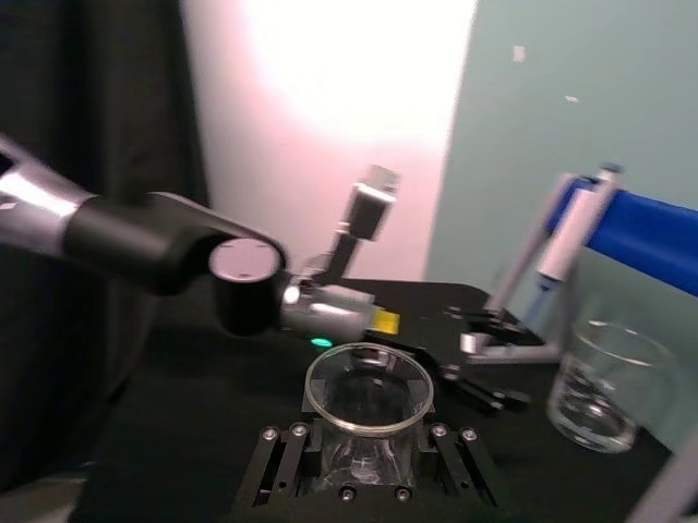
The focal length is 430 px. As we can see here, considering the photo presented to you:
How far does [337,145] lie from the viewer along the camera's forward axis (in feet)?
3.360

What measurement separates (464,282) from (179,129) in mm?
657

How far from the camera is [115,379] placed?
2.654ft

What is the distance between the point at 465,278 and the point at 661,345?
51.7 centimetres

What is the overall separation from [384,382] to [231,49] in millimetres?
937

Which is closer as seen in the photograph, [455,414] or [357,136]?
[455,414]

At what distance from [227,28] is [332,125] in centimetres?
29.7

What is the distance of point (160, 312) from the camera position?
2.016ft

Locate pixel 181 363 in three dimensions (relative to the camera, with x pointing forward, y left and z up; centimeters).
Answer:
(51.0, 19.7, -12.1)

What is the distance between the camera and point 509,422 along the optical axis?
0.487m

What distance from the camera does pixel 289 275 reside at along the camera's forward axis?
15.48 inches

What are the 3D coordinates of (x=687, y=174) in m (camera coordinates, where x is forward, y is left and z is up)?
(0.477, -0.382, 0.098)

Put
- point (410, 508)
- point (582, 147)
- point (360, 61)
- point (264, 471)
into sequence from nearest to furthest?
point (410, 508) < point (264, 471) < point (582, 147) < point (360, 61)

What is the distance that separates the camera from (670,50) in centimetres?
50.3

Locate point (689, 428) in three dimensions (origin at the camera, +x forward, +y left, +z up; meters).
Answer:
(0.460, -0.371, -0.181)

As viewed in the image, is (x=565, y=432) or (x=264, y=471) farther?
(x=565, y=432)

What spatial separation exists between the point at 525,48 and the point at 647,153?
35.5 cm

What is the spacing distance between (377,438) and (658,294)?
0.516 m

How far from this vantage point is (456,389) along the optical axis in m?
0.362

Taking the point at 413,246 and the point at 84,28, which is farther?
the point at 413,246

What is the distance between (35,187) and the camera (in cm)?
38.5

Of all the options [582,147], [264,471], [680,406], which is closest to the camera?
[264,471]

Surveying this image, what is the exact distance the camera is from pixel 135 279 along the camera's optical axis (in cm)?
39.7
